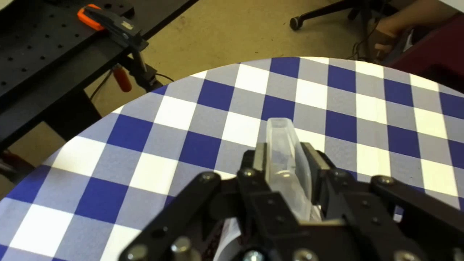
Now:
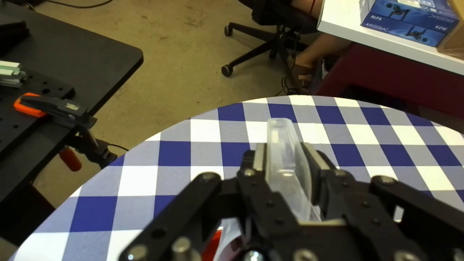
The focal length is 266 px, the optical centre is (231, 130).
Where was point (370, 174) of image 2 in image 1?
[423, 169]
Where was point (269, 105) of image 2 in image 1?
[330, 67]
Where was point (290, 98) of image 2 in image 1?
[356, 63]
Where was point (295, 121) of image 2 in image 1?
[353, 91]
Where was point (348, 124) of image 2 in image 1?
[416, 108]
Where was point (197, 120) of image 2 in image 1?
[247, 66]
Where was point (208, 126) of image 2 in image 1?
[256, 75]
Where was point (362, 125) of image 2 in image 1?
[433, 113]
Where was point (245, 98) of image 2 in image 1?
[307, 55]
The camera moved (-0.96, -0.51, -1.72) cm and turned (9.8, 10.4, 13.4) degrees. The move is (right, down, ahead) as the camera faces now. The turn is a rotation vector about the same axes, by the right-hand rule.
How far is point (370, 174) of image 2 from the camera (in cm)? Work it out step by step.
In image 1: (423, 169)
Lens distortion: small
Without the rotation = (423, 169) rotated by (-9.8, -10.4, -13.4) degrees = (370, 173)
Shift in y = 173 − 174 = -1 px, too small to triangulate
Depth by eye ≈ 39.8 cm
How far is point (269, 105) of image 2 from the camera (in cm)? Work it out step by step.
In image 1: (330, 67)
Lens distortion: small
Without the rotation = (330, 67) rotated by (-9.8, -10.4, -13.4) degrees = (266, 101)
Shift in y = 101 − 105 = -4 px, too small to triangulate
Depth by eye ≈ 45.2 cm
